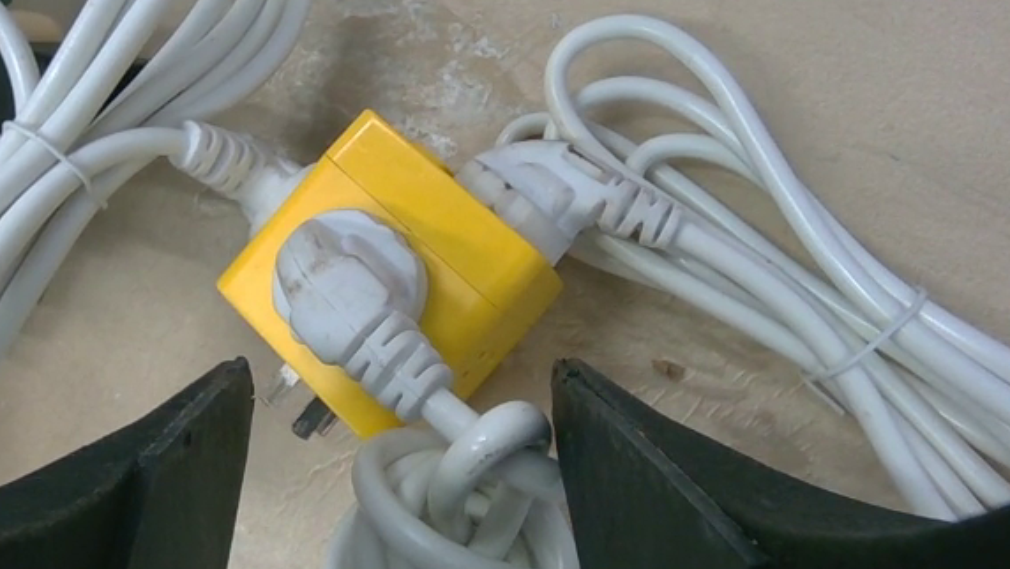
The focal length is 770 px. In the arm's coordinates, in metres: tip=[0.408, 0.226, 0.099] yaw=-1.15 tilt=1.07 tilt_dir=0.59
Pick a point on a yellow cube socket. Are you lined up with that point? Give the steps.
Yellow cube socket: at (493, 281)
Spot straight below the gripper: (401, 374)
Gap right in the image ≈ 0.015 m
Gap up in the image ≈ 0.021 m
Image right, in the arm's axes = (cos(yaw), sin(yaw)) = (cos(-1.15), sin(-1.15)) = (0.408, -0.913)
Image up, in the arm's axes = (-sin(yaw), cos(yaw)) = (0.913, 0.408)
Move = gap right × image right + gap up × image up = 0.015 × (0.408, -0.913) + 0.021 × (0.913, 0.408) = (0.025, -0.005) m
New position = tip + move = (0.408, 0.226) + (0.025, -0.005) = (0.433, 0.221) m
Distance to move = √(0.025² + (-0.005)²) = 0.025 m
Lined up (within 0.02 m)? 0.025 ≥ 0.02, so no
